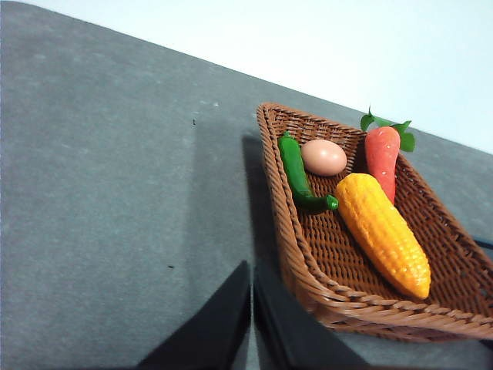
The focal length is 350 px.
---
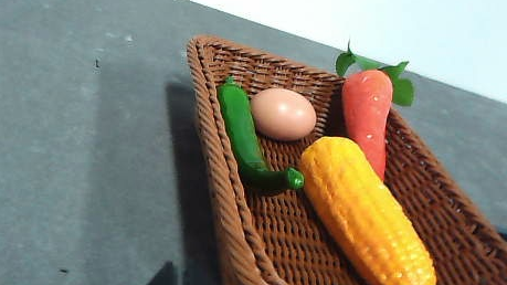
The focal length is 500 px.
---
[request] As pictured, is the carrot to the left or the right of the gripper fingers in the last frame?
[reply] Right.
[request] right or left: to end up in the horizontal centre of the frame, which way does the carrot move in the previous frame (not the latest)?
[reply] Left.
